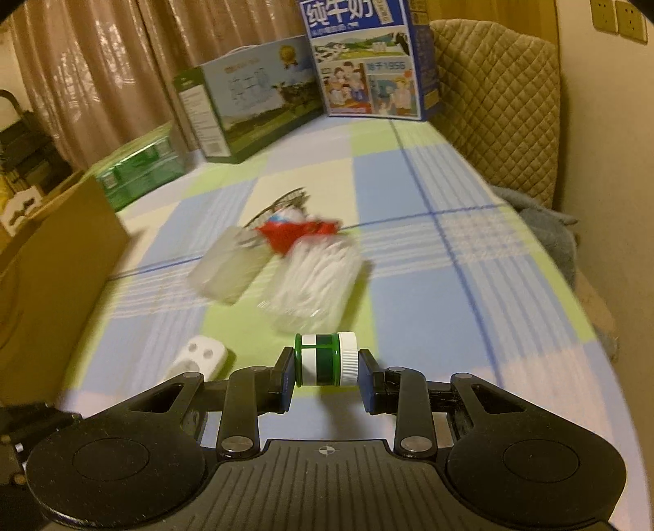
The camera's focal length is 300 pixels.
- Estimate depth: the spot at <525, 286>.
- The spot at <525, 286> has a depth from the camera of 20.8 cm.
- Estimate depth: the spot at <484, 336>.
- The spot at <484, 336> has a depth from the camera of 19.0 cm.
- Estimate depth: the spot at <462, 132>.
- The spot at <462, 132> has a depth from the camera of 57.7 cm.
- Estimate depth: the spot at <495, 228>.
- The spot at <495, 228> has a depth from the camera of 26.1 cm.
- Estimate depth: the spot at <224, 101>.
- The spot at <224, 101> has a depth from the camera of 44.0 cm.
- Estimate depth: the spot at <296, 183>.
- The spot at <296, 183> has a depth from the camera of 40.7 cm.
